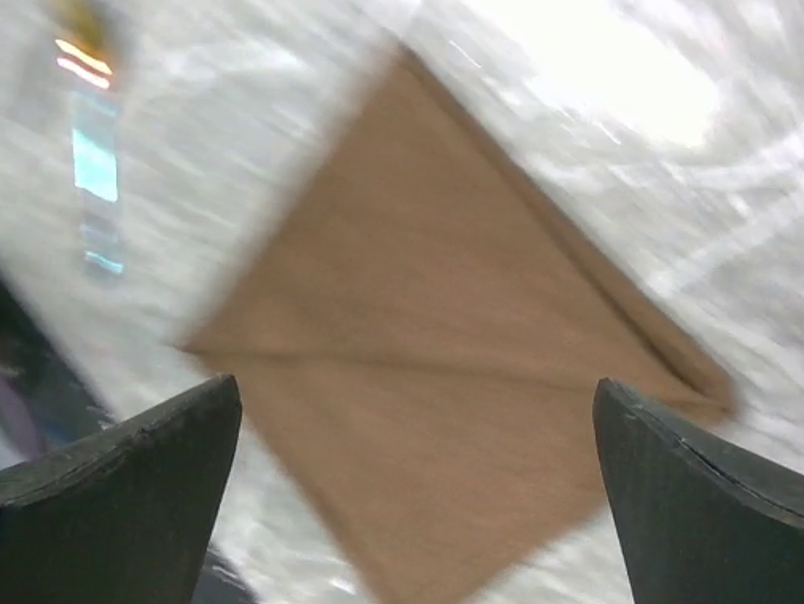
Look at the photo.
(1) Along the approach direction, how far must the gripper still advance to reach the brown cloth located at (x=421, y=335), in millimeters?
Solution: 132
